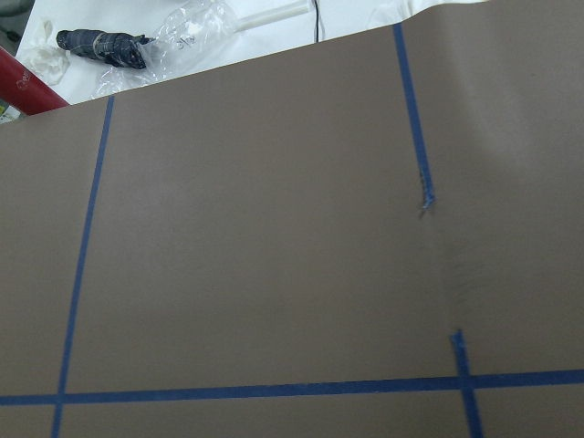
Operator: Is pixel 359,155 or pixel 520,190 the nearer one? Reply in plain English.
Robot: Out of pixel 359,155 and pixel 520,190, closest to the camera is pixel 520,190.
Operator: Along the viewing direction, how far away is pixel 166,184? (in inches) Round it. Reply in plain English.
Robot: Pixel 166,184 lies at roughly 20 in from the camera.
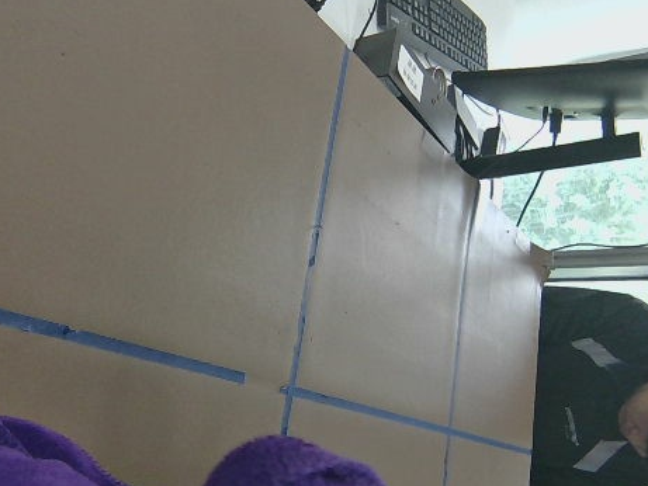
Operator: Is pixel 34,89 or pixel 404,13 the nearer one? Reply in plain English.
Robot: Out of pixel 34,89 and pixel 404,13, closest to the camera is pixel 34,89.
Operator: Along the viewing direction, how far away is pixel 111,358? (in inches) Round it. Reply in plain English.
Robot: Pixel 111,358 lies at roughly 19 in from the camera.
